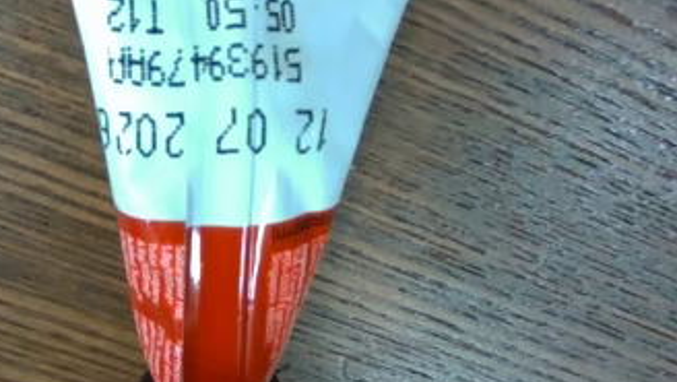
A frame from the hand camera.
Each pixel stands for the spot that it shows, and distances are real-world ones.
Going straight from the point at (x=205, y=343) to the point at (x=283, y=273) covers 1 cm.
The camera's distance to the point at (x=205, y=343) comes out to 7 cm.
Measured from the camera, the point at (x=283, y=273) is 7 cm away.
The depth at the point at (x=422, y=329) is 10 cm.
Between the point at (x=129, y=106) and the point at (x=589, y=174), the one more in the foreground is the point at (x=129, y=106).
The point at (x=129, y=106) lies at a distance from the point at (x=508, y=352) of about 6 cm.
